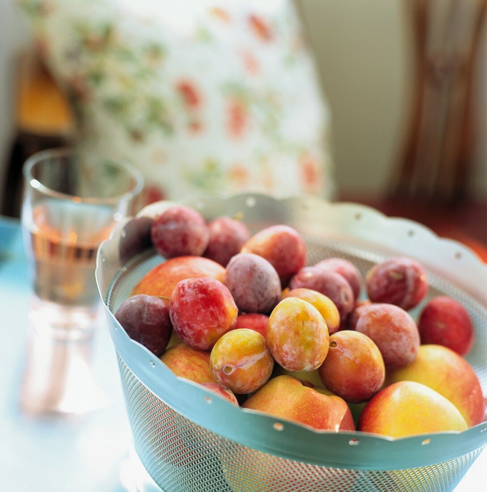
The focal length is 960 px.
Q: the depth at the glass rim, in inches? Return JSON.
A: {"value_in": 23.4}
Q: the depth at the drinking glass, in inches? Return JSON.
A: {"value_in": 24.2}
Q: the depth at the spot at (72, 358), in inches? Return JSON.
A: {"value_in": 23.2}
